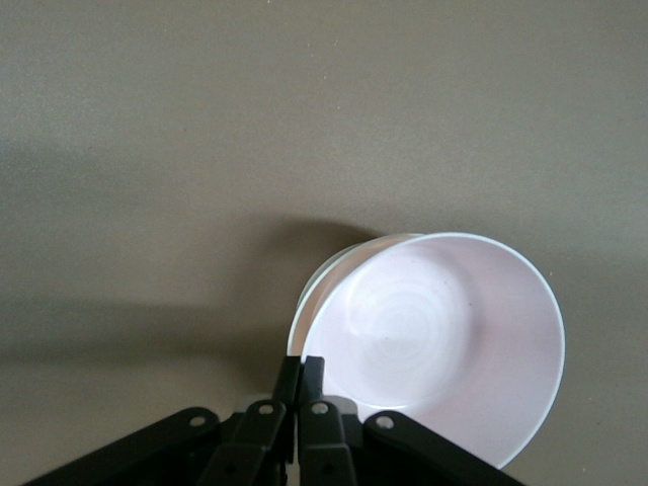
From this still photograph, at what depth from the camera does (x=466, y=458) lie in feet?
0.315

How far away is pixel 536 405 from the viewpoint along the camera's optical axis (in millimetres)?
174

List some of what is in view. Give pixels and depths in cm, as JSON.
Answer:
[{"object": "white bowl", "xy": [316, 294], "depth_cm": 18.1}]

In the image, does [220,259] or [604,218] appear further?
[604,218]

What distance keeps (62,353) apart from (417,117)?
23.1 cm

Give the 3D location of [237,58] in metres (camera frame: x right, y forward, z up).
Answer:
(-0.046, 0.200, 0.097)

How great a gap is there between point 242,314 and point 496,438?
14.1 cm

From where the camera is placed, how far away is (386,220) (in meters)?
0.233

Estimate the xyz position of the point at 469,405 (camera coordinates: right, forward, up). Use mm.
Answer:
(72, 197, -80)

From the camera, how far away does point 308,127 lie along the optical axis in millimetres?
213

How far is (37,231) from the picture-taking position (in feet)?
0.624

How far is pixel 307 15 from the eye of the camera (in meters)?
0.204

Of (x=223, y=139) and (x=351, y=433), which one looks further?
(x=223, y=139)

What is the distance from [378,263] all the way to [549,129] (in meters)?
0.152

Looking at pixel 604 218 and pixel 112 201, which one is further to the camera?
pixel 604 218

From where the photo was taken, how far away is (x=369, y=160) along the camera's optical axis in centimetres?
22.4

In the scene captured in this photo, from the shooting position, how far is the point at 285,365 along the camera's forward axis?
15.2 centimetres

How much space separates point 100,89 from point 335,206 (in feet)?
0.429
